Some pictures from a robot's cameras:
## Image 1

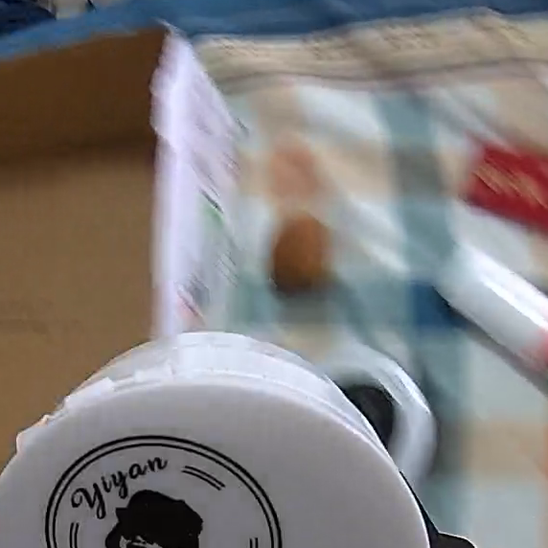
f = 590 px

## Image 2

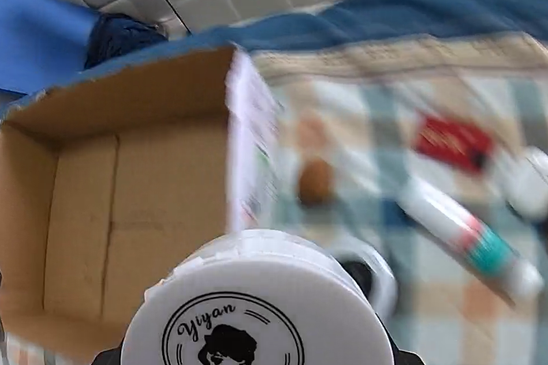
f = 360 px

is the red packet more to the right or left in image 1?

right

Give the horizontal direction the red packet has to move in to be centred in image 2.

left

